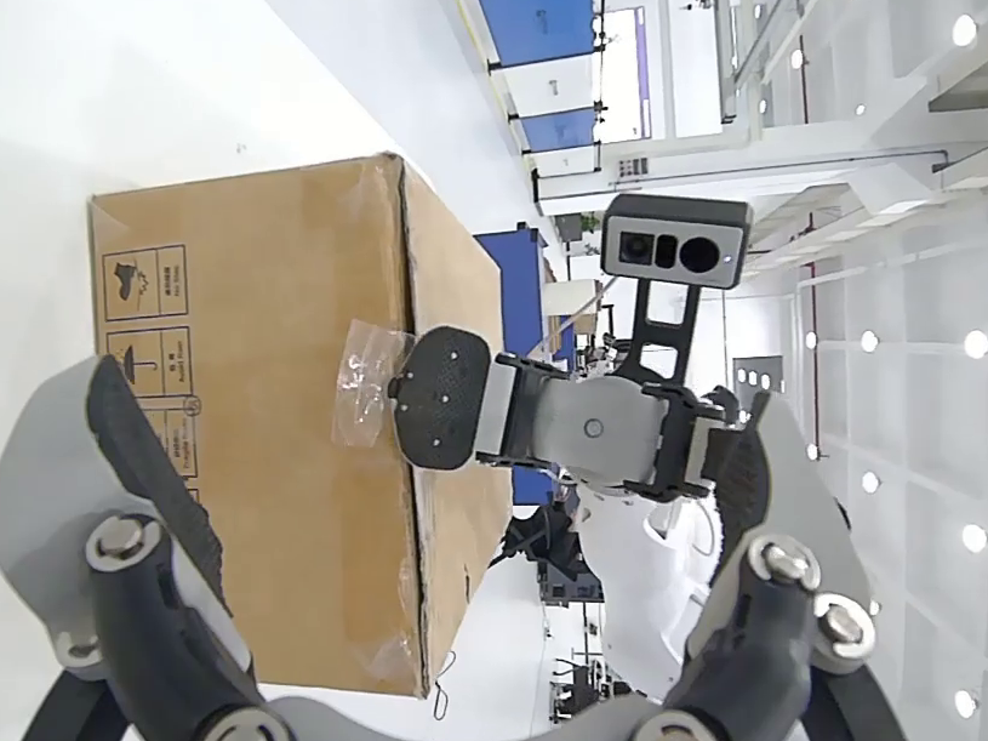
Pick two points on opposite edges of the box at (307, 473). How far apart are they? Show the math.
Physical span ≈ 23.2 cm
Opposite edges: (288, 171), (322, 686)
Apparent span = √((322 − 288)² + (686 − 171)²) = 516 px
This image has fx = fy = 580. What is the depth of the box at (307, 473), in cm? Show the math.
Distance = focal length × physical span ÷ apparent span = 580 × 23.2 ÷ 516 = 26.1 cm
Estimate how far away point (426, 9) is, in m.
3.342
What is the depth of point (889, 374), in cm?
810.2
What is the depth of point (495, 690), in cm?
451.1
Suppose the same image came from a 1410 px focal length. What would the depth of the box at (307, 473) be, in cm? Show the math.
Distance = focal length × physical span ÷ apparent span = 1410 × 23.2 ÷ 516 = 63.4 cm
